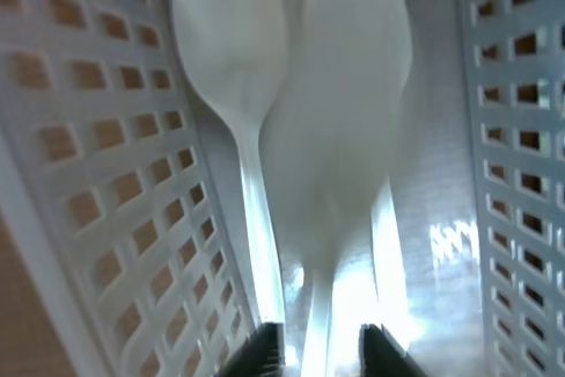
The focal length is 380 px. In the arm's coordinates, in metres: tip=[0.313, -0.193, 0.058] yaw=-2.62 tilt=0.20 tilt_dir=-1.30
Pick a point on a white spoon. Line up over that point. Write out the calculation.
White spoon: pixel (229, 30)
Going straight down, the gripper lands at: (306, 253)
Offset right in the image: about -0.027 m
Offset up in the image: about 0.083 m
Image right, in the arm's axes = (cos(yaw), sin(yaw)) = (cos(-2.62), sin(-2.62)) = (-0.867, -0.498)
Image up, in the arm's axes = (-sin(yaw), cos(yaw)) = (0.498, -0.867)
Move = offset right * image right + offset up * image up = -0.027 * (-0.867, -0.498) + 0.083 * (0.498, -0.867) = (0.065, -0.059) m
Target = tip + move = (0.313, -0.193) + (0.065, -0.059) = (0.378, -0.252) m
Length of the move = sqrt(0.065^2 + (-0.059)^2) = 0.088 m
Lined up before moving (within 0.02 m)? 0.088 >= 0.02, so no
